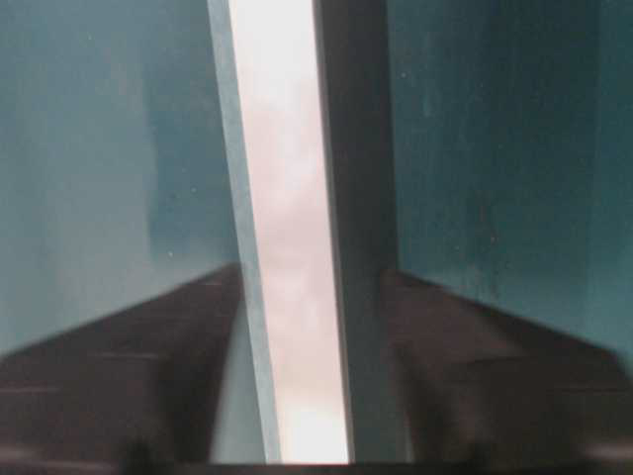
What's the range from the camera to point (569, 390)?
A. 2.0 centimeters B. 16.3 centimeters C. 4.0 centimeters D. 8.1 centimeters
D
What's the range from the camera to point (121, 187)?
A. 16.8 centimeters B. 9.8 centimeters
A
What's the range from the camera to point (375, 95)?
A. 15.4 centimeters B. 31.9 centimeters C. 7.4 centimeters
A
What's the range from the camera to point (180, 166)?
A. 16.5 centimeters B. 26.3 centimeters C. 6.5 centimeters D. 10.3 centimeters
A
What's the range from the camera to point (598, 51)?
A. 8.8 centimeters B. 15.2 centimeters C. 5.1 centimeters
B
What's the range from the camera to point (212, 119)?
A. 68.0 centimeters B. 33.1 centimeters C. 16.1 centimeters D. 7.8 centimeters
C
